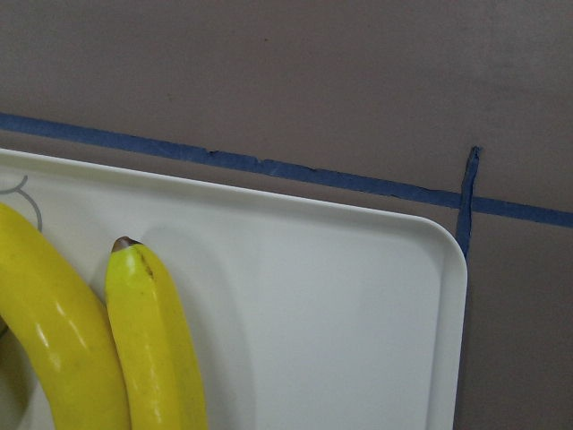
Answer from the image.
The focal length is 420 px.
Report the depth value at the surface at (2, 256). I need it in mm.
202 mm

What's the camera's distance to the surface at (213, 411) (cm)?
23.8 cm

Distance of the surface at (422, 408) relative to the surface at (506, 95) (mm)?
207 mm

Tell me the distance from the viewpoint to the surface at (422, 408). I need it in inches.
9.8 in

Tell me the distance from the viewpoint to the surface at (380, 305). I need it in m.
0.252 m

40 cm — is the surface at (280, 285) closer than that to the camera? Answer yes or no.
yes

